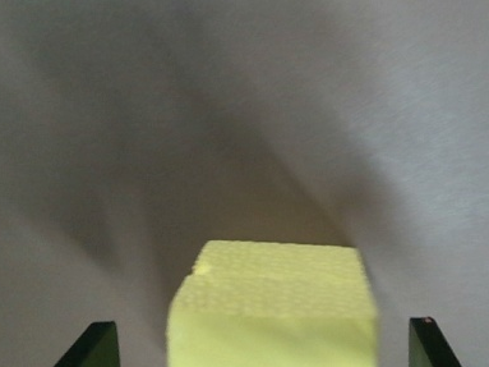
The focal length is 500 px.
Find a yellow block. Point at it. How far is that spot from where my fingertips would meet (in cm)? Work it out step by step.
Where the fingertips would meet: pixel (265, 325), depth: about 16.4 cm
Yellow block: pixel (273, 322), depth: about 13.3 cm
Ahead = object depth - fingertip depth = 13.3 - 16.4 = -3.1 cm
Right of the fingertips: about 0.4 cm
Down from the fingertips: about -1.2 cm
Distance = sqrt(ahead^2 + right^2 + down^2) = sqrt((-3.1)^2 + 0.4^2 + (-1.2)^2) = 3.3 cm
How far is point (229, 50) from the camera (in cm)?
18.0
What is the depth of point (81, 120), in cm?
18.5
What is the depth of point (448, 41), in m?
0.18
